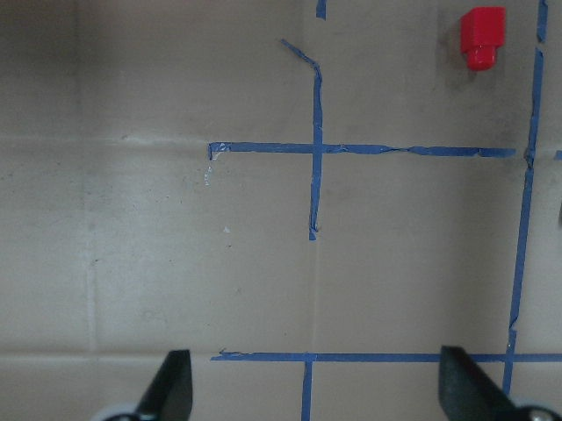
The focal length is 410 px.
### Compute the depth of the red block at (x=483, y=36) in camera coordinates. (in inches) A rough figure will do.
~16 inches

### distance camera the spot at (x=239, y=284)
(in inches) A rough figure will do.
~18 inches

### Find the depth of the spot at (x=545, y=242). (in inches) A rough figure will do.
~18 inches

